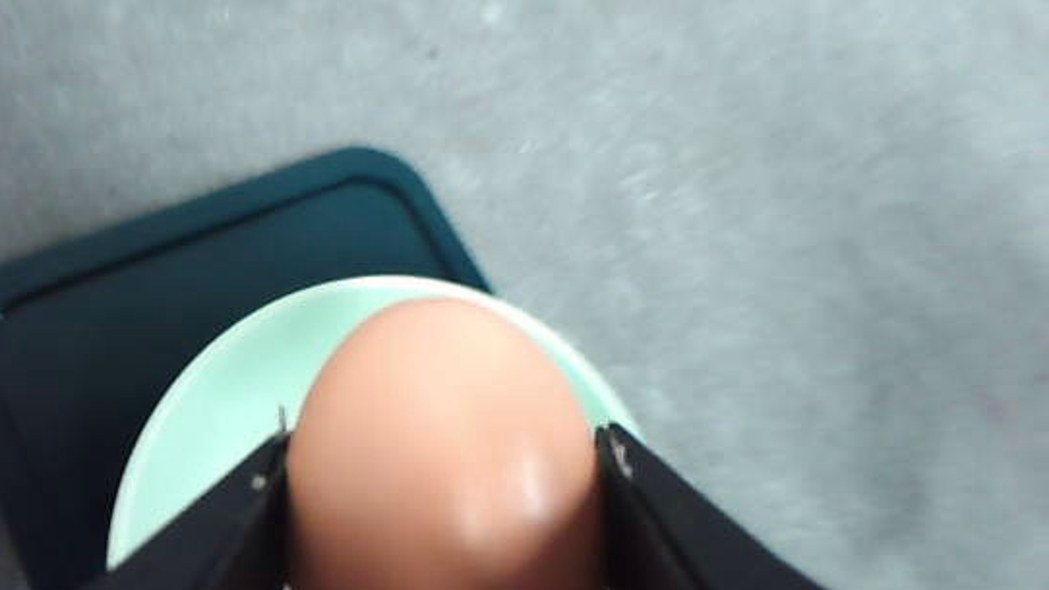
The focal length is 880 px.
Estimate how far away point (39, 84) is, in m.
0.306
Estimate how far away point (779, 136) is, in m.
0.405
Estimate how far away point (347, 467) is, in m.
0.101
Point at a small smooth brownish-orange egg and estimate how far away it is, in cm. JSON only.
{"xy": [444, 554], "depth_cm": 9.5}
